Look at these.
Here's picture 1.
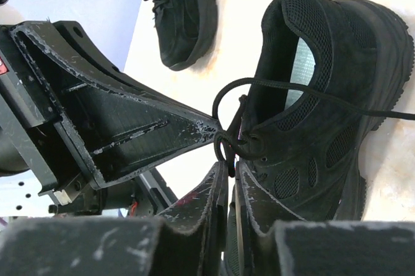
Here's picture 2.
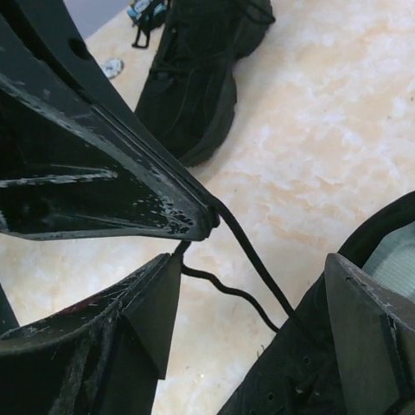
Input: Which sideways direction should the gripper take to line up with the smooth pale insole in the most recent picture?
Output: right
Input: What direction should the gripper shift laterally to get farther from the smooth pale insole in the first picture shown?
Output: left
